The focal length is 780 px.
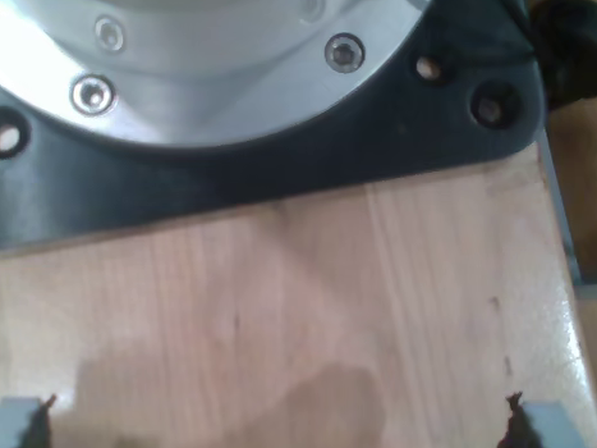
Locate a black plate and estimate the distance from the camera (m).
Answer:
(210,165), 0.161 m

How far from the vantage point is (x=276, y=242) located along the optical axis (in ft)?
0.586

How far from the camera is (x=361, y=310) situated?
0.586ft

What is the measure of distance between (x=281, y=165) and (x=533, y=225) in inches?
2.47

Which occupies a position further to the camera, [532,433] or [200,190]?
[200,190]

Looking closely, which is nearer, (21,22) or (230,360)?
(21,22)

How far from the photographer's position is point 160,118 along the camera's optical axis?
0.157 meters

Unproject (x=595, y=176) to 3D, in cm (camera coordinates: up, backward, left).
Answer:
(5.2, -85.4, -32.3)

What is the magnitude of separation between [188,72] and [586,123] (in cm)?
80.2

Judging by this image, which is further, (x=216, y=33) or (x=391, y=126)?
(x=391, y=126)

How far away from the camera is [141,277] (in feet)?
0.577

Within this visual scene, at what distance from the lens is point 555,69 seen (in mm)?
181

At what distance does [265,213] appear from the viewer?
179 millimetres

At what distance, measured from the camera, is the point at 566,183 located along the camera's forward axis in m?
0.854

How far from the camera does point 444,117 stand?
0.178 m

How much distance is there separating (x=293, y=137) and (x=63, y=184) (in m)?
0.052

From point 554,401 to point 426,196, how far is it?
55 millimetres

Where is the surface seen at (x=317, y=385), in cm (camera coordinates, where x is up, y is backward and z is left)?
(-3.7, -17.7, -0.4)
